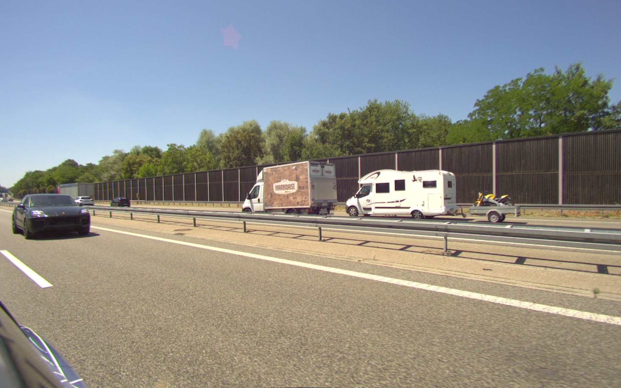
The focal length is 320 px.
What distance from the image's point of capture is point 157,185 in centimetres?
6325

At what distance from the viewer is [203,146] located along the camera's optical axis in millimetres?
75832

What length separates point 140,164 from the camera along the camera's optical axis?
74.9 meters

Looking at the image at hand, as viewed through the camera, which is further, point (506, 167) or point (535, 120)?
point (535, 120)

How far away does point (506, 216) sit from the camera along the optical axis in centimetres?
1619

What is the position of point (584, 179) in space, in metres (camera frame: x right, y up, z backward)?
(18.35, 0.85, -21.25)

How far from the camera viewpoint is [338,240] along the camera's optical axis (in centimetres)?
1063

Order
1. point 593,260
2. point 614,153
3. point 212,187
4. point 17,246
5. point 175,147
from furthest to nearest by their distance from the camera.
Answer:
point 175,147, point 212,187, point 614,153, point 17,246, point 593,260

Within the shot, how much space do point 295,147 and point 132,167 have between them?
2089 inches

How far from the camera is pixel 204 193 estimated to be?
2038 inches

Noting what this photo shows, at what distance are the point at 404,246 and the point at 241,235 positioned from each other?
6226 mm

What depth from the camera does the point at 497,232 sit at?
6990mm

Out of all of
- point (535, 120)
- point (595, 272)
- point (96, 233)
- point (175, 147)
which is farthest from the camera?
point (175, 147)

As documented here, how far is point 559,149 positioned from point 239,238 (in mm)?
22771

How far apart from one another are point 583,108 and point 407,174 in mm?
20272

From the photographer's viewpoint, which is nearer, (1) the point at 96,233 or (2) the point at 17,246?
(2) the point at 17,246

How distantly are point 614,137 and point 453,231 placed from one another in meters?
20.8

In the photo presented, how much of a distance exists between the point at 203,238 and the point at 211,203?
40373 mm

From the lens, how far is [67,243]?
1086 centimetres

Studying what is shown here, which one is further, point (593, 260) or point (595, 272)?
point (593, 260)

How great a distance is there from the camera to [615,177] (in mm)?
20302

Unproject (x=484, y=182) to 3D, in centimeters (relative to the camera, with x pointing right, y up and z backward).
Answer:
(886, 50, -1603)

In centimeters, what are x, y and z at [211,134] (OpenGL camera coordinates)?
(-2216, 1337, -7586)
